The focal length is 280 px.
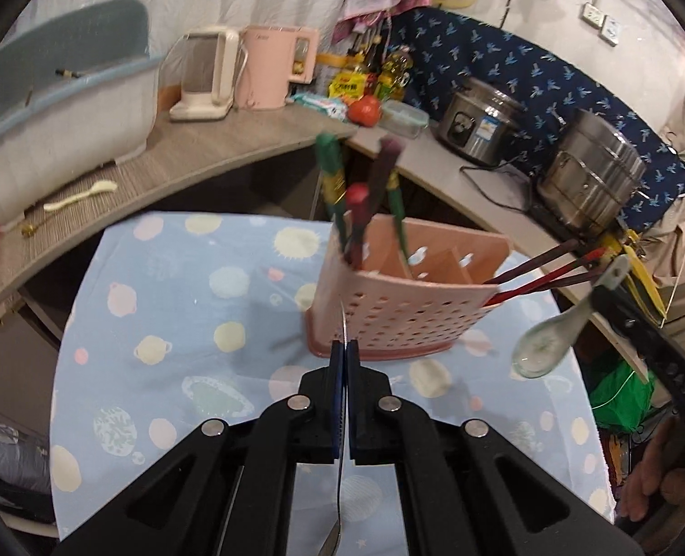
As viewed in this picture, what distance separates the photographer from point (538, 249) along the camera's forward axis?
1.734 ft

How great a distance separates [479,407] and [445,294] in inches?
7.27

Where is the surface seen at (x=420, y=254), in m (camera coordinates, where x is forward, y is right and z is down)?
(0.263, 0.075, -0.023)

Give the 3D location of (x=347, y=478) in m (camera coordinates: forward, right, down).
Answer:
(0.212, 0.005, 0.187)

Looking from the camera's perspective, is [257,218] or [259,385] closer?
[259,385]

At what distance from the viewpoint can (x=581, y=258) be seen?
0.622 ft

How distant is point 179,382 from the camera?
227 millimetres

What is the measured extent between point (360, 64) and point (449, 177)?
19.30 inches

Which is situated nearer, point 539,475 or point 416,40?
point 539,475

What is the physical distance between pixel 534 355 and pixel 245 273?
0.310 m

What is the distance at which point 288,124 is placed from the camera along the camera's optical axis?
1.801ft

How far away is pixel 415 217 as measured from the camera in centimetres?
76.4

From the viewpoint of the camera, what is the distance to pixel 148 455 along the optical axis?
0.564ft

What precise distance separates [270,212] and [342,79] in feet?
1.621

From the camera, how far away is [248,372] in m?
0.255

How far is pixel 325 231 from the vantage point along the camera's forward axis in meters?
0.402

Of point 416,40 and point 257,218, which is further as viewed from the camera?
point 416,40

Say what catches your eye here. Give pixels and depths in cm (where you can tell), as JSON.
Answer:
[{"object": "pink perforated utensil holder", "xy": [391, 294], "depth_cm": 19.9}, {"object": "blue patterned tablecloth", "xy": [173, 326], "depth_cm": 25.9}, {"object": "small spoon", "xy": [80, 199]}, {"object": "metal spoon", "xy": [335, 532]}]
